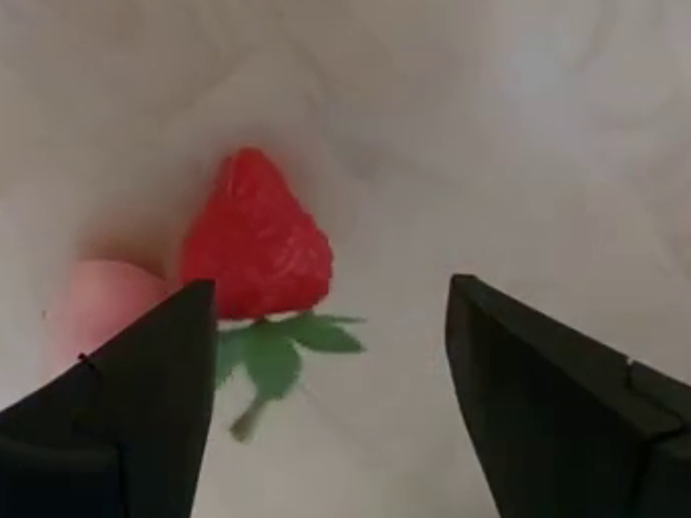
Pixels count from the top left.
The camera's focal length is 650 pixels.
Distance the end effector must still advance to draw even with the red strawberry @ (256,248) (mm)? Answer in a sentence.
To be level with the red strawberry @ (256,248), the gripper must still advance 26 mm.
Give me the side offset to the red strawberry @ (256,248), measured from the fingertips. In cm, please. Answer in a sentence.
With respect to the gripper tips, the lateral displacement of the red strawberry @ (256,248) is 1.3 cm left.
